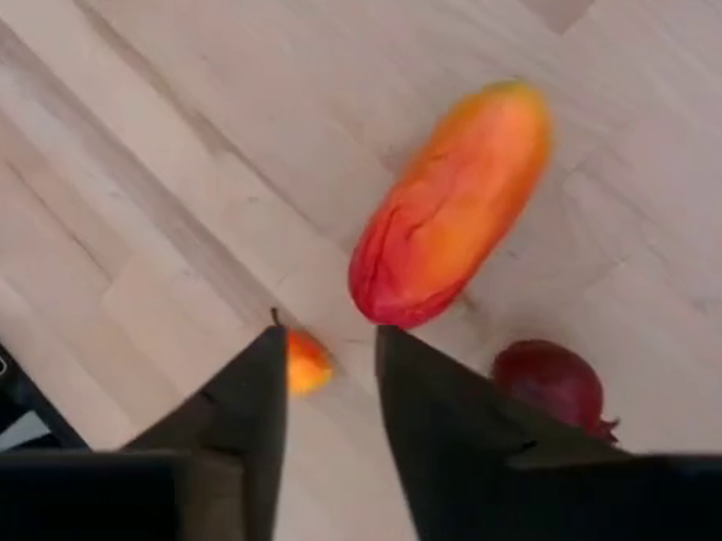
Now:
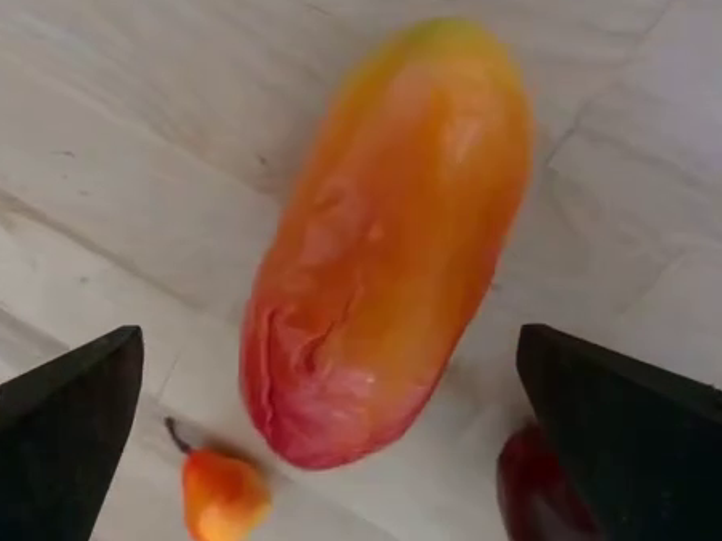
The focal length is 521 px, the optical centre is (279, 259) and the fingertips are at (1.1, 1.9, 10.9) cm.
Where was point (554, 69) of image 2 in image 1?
[572, 132]
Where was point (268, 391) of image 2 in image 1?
[376, 255]
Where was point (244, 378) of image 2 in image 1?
[357, 258]
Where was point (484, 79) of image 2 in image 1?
[529, 114]
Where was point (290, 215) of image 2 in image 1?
[413, 163]
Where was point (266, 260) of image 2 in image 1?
[394, 186]
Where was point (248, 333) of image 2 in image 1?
[374, 221]
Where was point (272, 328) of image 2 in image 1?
[392, 217]
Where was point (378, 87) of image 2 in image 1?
[474, 109]
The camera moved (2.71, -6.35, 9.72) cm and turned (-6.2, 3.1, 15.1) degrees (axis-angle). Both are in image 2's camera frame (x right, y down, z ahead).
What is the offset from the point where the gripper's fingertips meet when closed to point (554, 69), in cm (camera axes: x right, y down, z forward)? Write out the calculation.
In image 1: (572, 132)
Lens distortion: small
Corrected for the turn = (572, 132) rotated by (6.2, -3.1, -15.1) degrees = (496, 5)
Disparity in y = 5 - 69 = -64 px
Pixels from centre = 5 - 259 = -254 px
Depth = (focal length * move down - pixels from centre * move ahead) / disparity = (521 * (-6.35) - (-254) * 9.72) / (-64) = (-3308.35 - (-2468.88)) / (-64) = -839.47 / (-64) = 13.1 cm
Right of the camera = (x - centre x) * depth / focal length = (554 - 279) * 13.1 / 521 = 6.9 cm
Down from the camera = (y - centre y) * depth / focal length = (69 - 259) * 13.1 / 521 = -4.8 cm
From the fingertips = (right, down, depth) - fingertips = (6.9, -4.8, 13.1) - (1.1, 1.9, 10.9) = (5.8, -6.7, 2.2) cm
Would the fingertips close on that exact spot? no
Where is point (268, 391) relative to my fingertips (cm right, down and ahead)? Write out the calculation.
In image 1: (376, 255)
Lens distortion: small
Corrected for the turn = (376, 255) rotated by (6.2, -3.1, -15.1) degrees = (336, 178)
Disparity in y = 178 - 391 = -213 px
Pixels from centre = 178 - 259 = -81 px
Depth = (focal length * move down - pixels from centre * move ahead) / disparity = (521 * (-6.35) - (-81) * 9.72) / (-213) = (-3308.35 - (-787.32)) / (-213) = -2521.03 / (-213) = 11.8 cm
Right of the camera = (x - centre x) * depth / focal length = (268 - 279) * 11.8 / 521 = -0.2 cm
Down from the camera = (y - centre y) * depth / focal length = (391 - 259) * 11.8 / 521 = 3.0 cm
From the fingertips = (right, down, depth) - fingertips = (-0.2, 3.0, 11.8) - (1.1, 1.9, 10.9) = (-1.3, 1.1, 0.9) cm
Would the fingertips close on that exact spot? maybe
